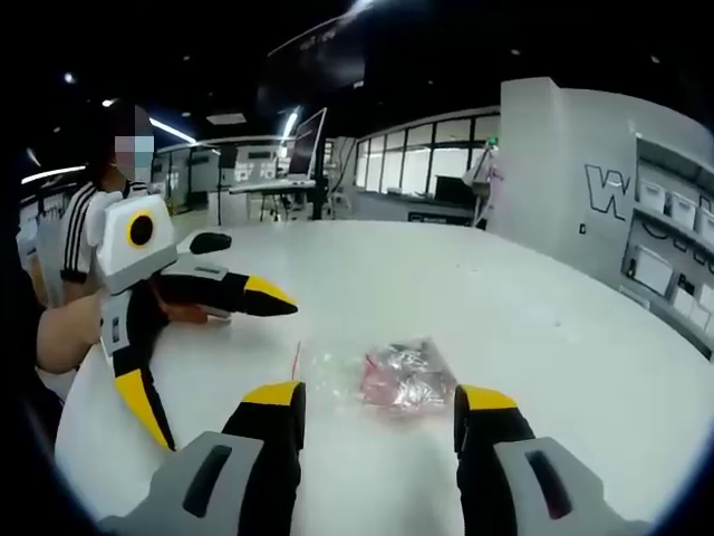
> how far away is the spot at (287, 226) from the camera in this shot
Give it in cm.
70.5
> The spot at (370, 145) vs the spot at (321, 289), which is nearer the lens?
spot at (321, 289)
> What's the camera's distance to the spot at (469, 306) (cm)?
31.5
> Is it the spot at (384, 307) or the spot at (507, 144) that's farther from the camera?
spot at (507, 144)
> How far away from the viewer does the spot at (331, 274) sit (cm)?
37.8
